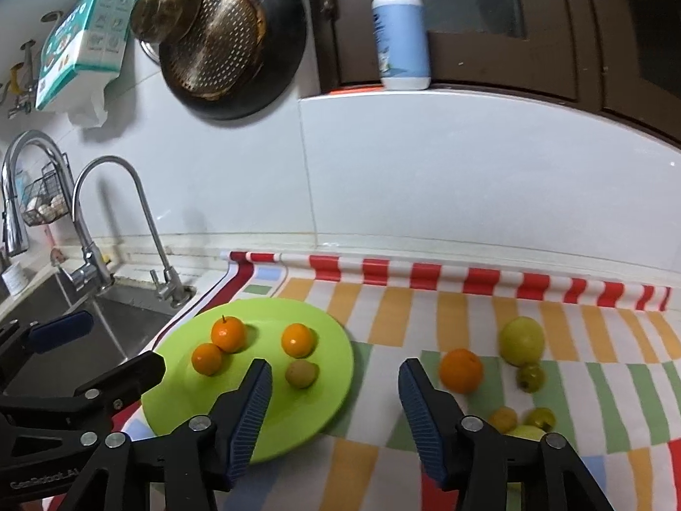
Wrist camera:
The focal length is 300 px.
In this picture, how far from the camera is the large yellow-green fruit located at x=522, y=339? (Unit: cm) Somewhere near 24.4 centimeters.
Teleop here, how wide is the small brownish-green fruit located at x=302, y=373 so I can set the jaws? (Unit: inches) Roughly 1.1 inches.
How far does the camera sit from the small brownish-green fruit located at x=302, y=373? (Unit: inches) About 10.2 inches.
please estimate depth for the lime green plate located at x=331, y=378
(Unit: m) About 0.264 meters.
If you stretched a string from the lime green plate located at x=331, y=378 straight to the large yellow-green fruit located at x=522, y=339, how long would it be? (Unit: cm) 18.5 centimeters
